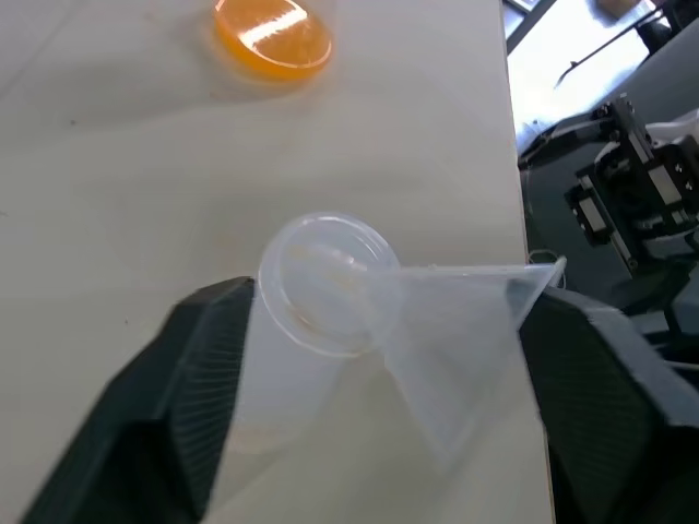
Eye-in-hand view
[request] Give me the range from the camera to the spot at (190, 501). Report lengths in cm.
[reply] 6.7 centimetres
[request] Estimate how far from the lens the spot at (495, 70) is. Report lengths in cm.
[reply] 46.5 centimetres
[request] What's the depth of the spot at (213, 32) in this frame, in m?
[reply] 0.340 metres
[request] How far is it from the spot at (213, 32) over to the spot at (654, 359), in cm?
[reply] 37.4 centimetres
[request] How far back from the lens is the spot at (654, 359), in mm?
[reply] 64 millimetres
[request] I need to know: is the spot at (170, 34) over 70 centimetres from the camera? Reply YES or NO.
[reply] NO
